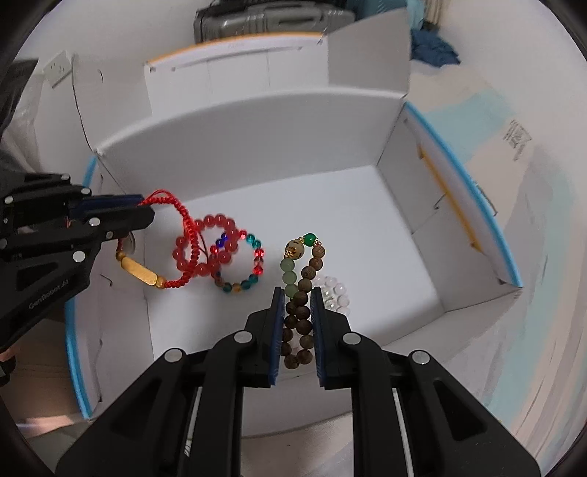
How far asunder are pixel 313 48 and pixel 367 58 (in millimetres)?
149

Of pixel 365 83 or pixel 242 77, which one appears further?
pixel 242 77

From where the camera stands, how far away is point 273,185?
27.1 cm

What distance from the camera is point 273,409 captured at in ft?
0.35

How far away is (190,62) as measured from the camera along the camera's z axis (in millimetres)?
267

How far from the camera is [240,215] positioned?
25.1cm

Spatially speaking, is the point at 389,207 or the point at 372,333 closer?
the point at 372,333

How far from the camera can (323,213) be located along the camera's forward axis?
0.851ft

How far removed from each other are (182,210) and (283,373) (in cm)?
16.7

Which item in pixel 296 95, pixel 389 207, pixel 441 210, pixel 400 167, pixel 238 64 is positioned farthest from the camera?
pixel 238 64

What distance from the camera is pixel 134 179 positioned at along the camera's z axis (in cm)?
19.0

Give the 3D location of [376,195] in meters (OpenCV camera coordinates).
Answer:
(0.100, -0.057, 0.277)

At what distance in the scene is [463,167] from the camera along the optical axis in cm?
15.8

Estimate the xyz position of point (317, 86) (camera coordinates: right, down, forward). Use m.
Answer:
(0.034, -0.291, 0.358)

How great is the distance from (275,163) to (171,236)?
0.488 feet

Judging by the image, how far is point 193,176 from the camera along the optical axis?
22.4cm

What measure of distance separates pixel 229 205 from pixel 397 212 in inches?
8.14
